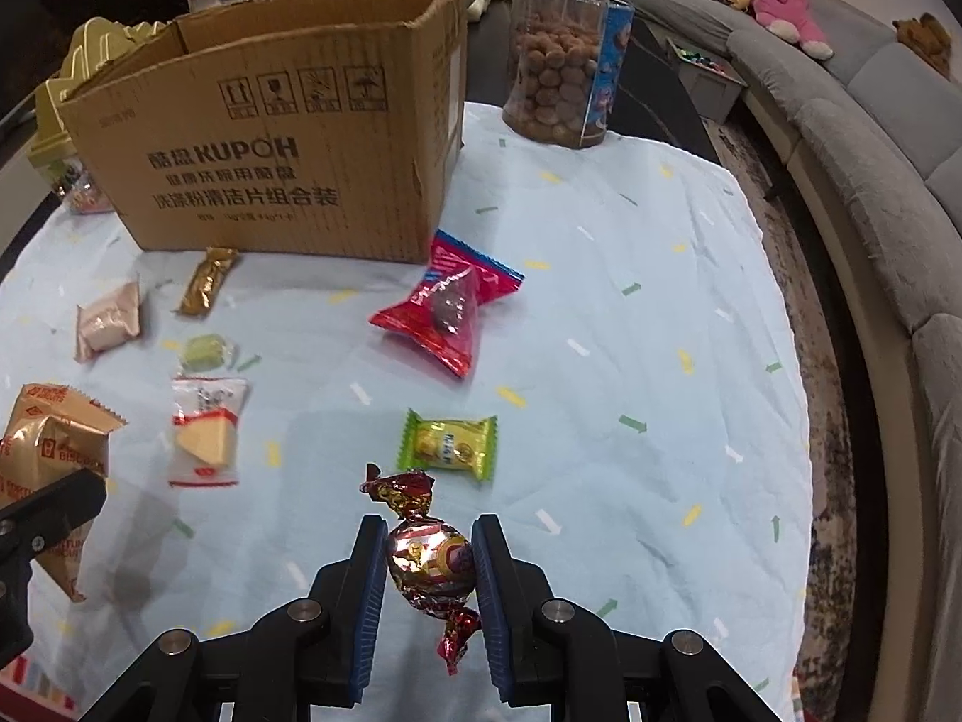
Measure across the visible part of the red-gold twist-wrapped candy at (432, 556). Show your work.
True size ≈ 2.2 cm
Opposite edges: (393, 579), (465, 538)
Size in pixels = √((465 - 393)² + (579 - 538)²) = 83 px
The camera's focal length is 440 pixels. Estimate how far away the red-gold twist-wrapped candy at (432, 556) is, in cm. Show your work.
Depth = focal length × true size / size in pixels = 440 × 2.2 / 83 = 11.7 cm
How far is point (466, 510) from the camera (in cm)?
19.7
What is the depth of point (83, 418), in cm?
11.6
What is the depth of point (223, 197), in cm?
22.0
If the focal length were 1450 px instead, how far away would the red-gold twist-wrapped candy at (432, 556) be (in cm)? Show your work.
Depth = focal length × true size / size in pixels = 1450 × 2.2 / 83 = 38.4 cm
